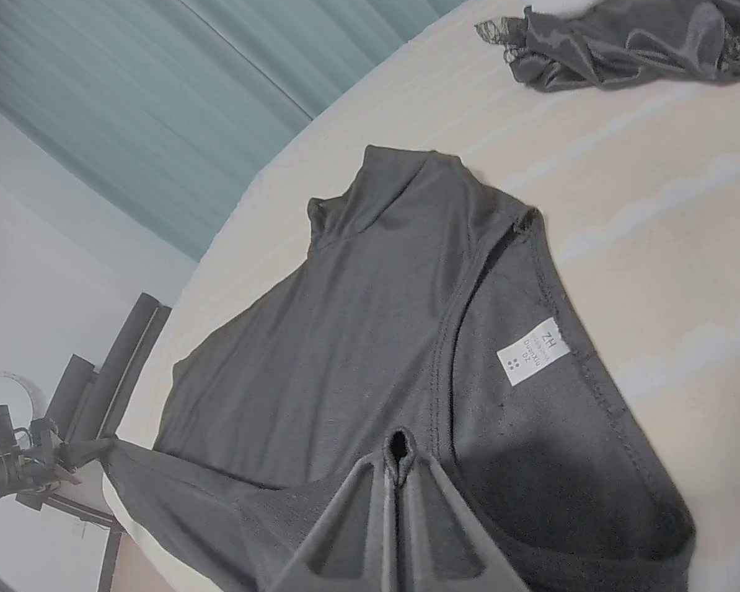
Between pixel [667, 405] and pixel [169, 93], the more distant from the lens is pixel [169, 93].
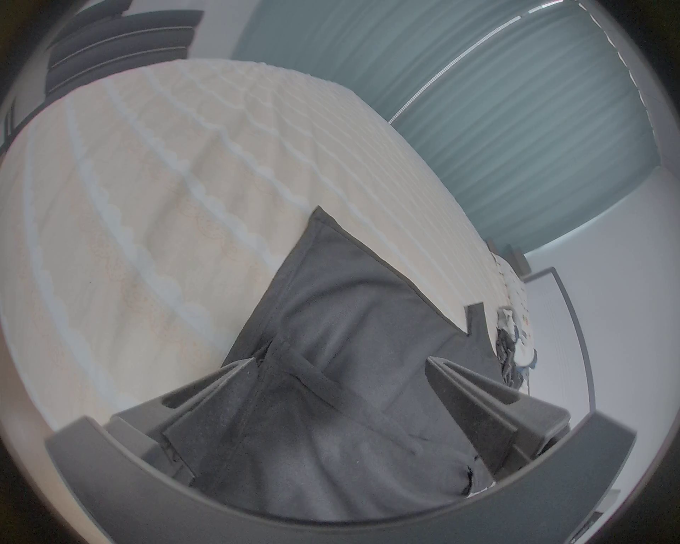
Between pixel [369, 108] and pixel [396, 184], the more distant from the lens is pixel [369, 108].
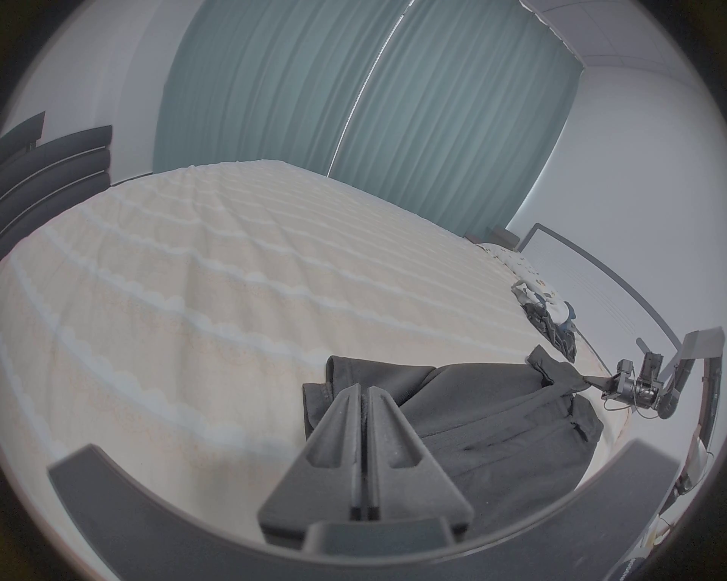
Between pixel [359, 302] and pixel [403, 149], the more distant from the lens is pixel [403, 149].
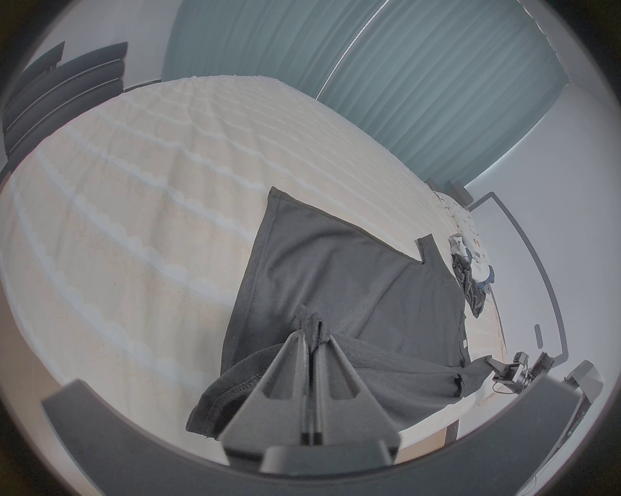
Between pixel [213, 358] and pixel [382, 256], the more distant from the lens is pixel [382, 256].
